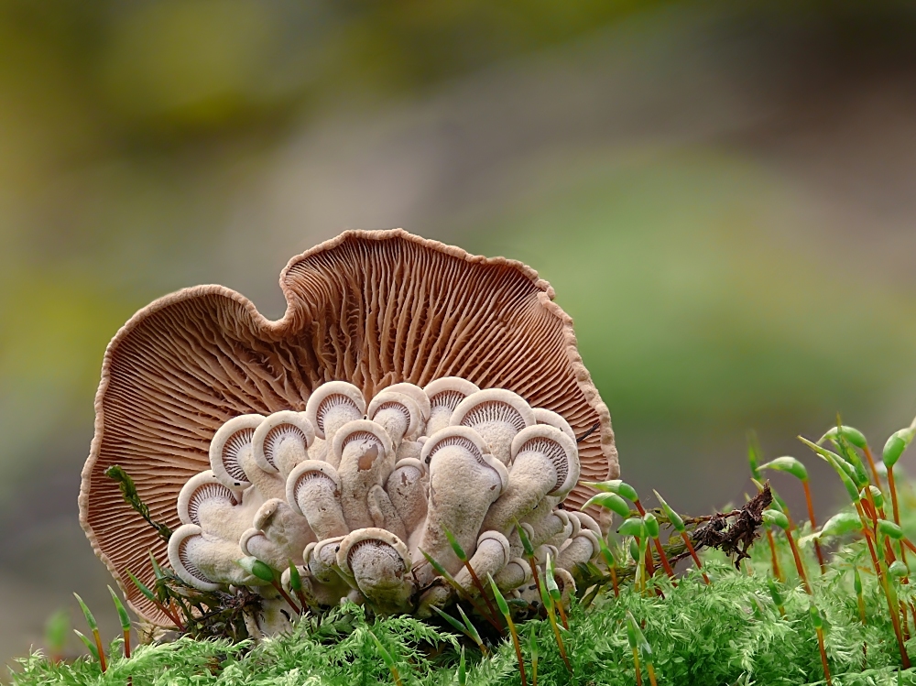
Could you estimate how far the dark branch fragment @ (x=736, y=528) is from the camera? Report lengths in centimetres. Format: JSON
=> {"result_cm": 6.3}
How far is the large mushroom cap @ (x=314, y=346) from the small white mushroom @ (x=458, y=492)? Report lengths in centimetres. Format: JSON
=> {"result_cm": 1.8}
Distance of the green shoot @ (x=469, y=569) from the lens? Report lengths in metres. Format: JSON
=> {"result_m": 0.059}
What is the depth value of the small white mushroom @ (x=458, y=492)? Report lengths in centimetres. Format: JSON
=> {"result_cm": 6.0}
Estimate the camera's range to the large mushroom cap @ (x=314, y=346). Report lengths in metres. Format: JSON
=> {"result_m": 0.074}
